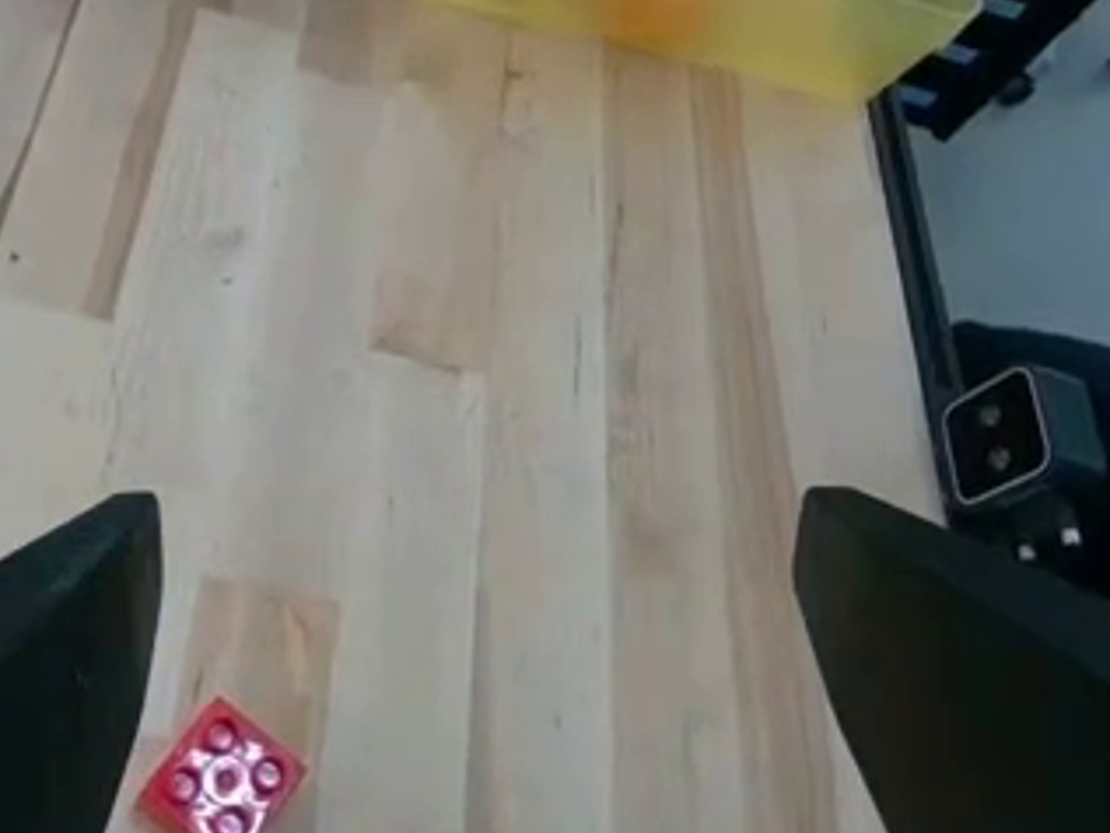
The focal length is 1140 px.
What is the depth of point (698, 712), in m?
0.362
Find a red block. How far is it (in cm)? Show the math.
Pixel: (225, 778)
Opposite edges: (175, 751), (266, 821)
Span in the image = sqrt((266 - 175)^2 + (821 - 751)^2) = 115 px
True span ≈ 3.0 cm
Depth = focal length * true span / span in the image = 1140 * 3.0 / 115 = 29.7 cm
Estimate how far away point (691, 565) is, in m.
0.390
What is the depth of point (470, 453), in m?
0.388
